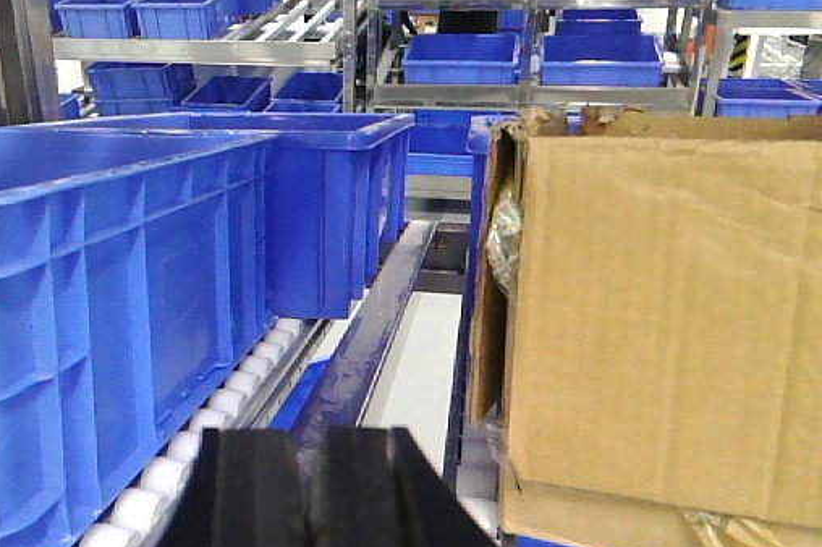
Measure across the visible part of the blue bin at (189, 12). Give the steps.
Physical size ~ 35.4 cm
Opposite edges: (136, 12), (235, 12)
Size in pixels = 235 - 136 = 99 px
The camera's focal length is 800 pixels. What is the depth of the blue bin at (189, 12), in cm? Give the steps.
Depth = focal length * physical size / size in pixels = 800 * 35.4 / 99 = 286.1 cm
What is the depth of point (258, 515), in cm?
9.2
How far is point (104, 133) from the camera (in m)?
0.67
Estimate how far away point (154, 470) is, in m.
0.44
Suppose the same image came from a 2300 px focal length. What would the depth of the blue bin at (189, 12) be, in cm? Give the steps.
Depth = focal length * physical size / size in pixels = 2300 * 35.4 / 99 = 822.4 cm
